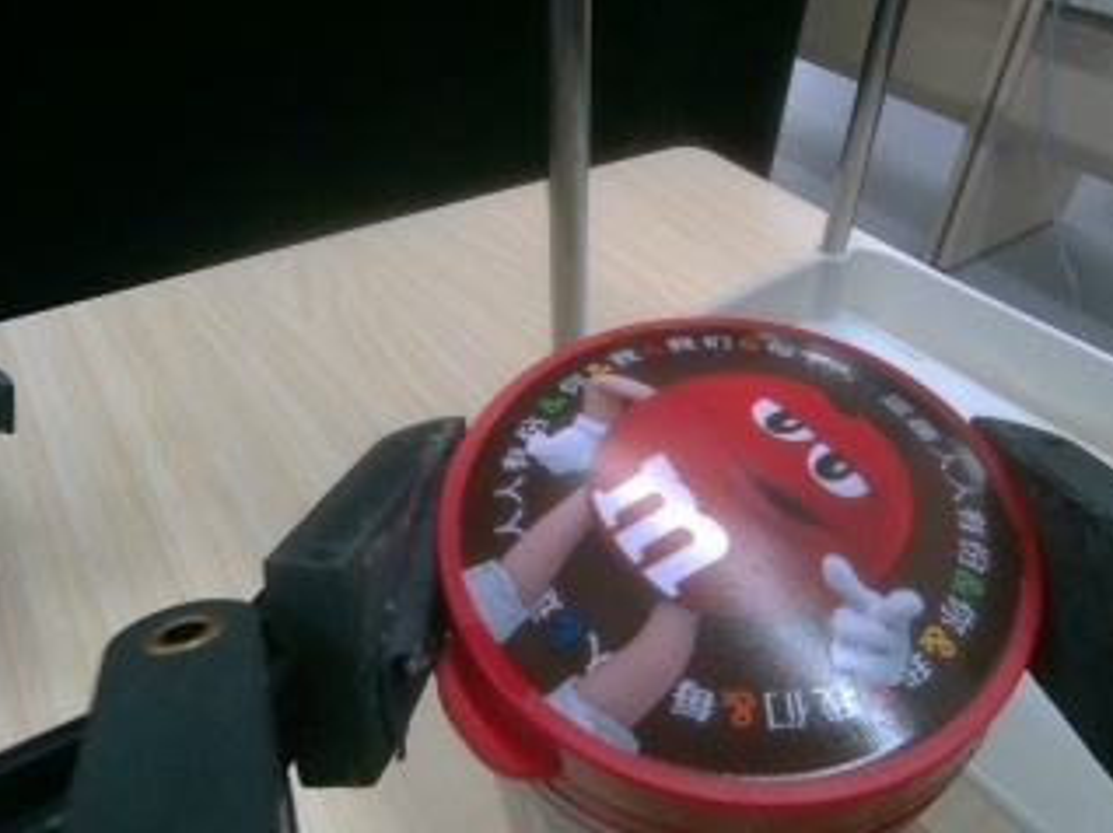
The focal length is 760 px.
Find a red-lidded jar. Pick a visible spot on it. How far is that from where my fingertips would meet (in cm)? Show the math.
Where the fingertips would meet: pixel (706, 457), depth ≈ 11.2 cm
Red-lidded jar: pixel (743, 561), depth ≈ 8.0 cm
Ahead = object depth - fingertip depth = 8.0 - 11.2 = -3.2 cm
Right of the fingertips ≈ 0.1 cm
Down from the fingertips ≈ 0.9 cm
Distance = √(ahead² + right² + down²) = √((-3.2)² + 0.1² + 0.9²) = 3.3 cm
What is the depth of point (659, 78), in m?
0.955
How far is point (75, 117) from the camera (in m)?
0.594
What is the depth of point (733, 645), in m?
0.073
